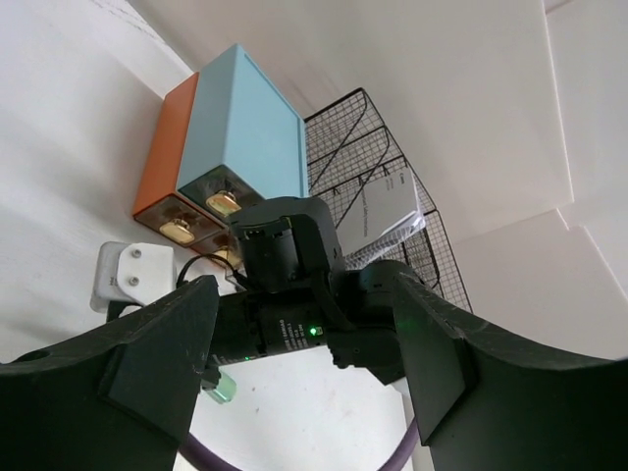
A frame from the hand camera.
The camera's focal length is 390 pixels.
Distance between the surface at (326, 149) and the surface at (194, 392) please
71 cm
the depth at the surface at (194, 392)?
12 cm
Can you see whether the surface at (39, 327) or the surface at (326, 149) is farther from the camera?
the surface at (326, 149)
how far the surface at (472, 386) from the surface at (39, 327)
37 cm
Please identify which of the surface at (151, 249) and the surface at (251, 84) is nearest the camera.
the surface at (151, 249)
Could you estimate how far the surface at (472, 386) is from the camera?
7 cm
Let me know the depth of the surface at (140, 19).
59 cm
